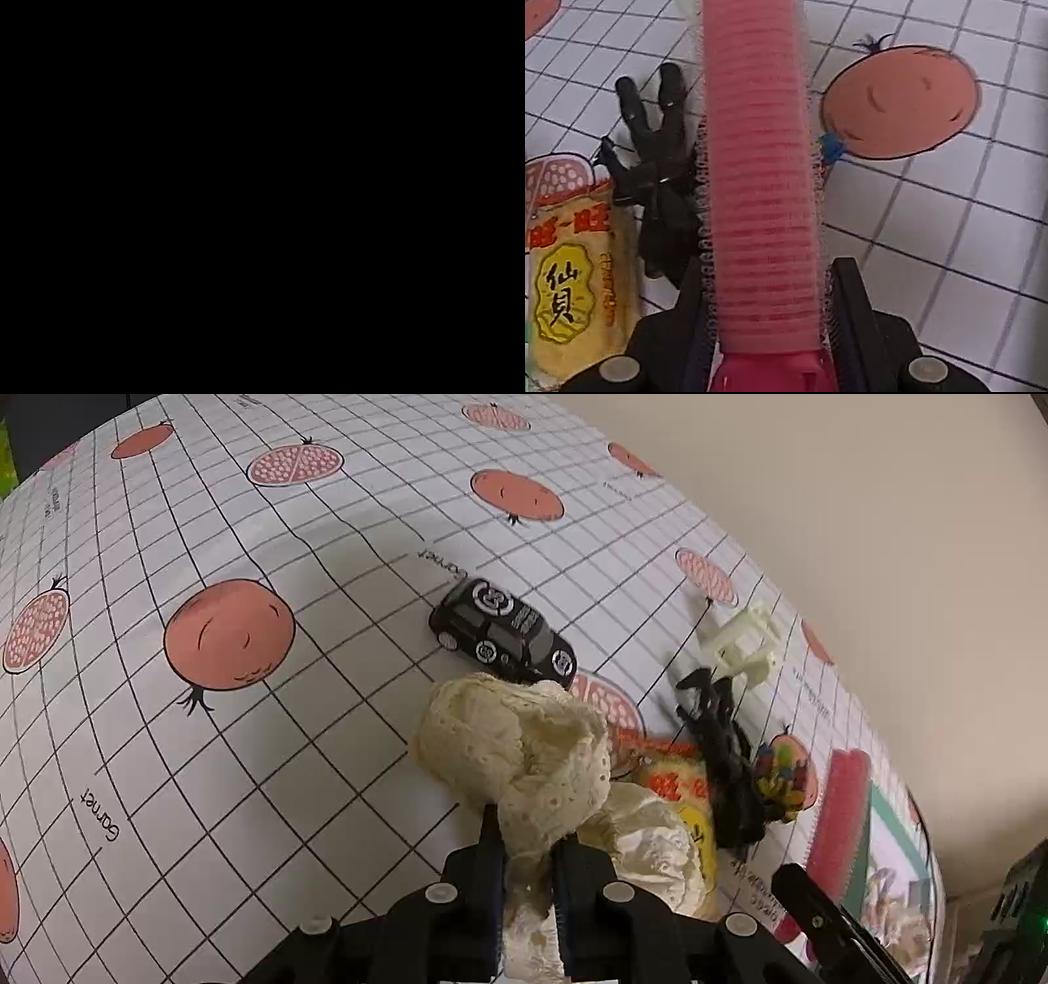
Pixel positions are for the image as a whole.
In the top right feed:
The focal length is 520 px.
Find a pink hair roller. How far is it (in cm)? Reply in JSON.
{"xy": [758, 148], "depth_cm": 9.8}
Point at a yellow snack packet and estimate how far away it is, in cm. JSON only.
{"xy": [580, 283], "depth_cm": 17.9}
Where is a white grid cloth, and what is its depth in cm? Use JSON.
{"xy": [969, 13], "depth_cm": 24.0}
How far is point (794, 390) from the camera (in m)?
0.089
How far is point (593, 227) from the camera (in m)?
0.196
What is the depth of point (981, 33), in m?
0.230
